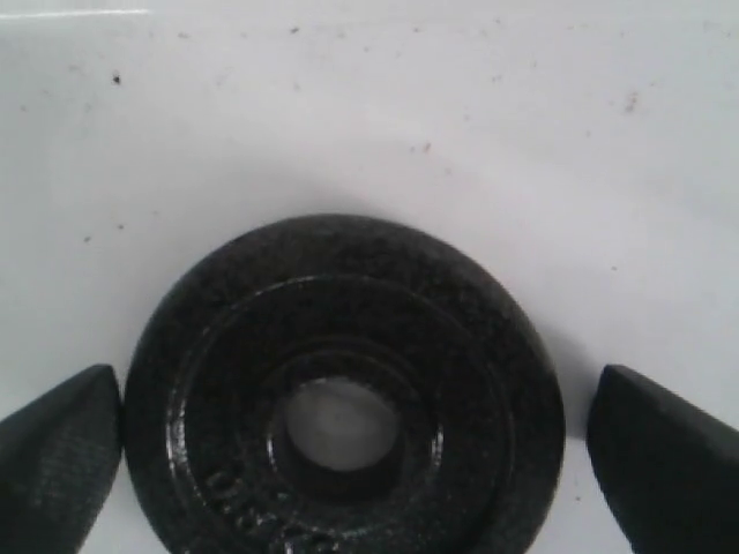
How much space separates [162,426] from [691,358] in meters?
0.10

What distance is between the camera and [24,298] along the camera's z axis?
124 mm

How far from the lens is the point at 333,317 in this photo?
10.8cm

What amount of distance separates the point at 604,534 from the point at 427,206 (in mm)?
80

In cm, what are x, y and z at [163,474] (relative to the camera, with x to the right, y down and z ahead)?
(-3.9, 4.3, 11.0)

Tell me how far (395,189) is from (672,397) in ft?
0.21

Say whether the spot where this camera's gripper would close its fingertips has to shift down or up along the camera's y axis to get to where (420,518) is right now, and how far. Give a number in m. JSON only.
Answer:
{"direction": "down", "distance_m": 0.020}

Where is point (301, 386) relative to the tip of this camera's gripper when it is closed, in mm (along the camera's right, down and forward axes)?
(-12, -6, -10)

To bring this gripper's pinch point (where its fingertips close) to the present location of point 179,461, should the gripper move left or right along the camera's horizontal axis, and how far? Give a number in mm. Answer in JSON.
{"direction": "left", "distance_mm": 36}

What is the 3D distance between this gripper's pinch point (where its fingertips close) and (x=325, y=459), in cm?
1.5

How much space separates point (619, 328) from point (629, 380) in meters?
0.01

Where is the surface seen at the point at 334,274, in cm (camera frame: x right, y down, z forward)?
(-0.6, 0.4, 10.7)

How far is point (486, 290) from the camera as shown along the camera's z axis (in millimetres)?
108

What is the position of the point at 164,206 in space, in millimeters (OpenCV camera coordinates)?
(-42, -10, 118)

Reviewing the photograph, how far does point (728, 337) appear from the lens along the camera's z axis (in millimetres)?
114

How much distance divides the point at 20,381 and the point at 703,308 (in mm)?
145

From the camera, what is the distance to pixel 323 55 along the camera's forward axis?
0.11 meters

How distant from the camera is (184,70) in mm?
113

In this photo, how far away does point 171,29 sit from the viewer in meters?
0.11

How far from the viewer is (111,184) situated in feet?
0.39

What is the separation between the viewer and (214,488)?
0.363 ft

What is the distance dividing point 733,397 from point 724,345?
0.037 ft
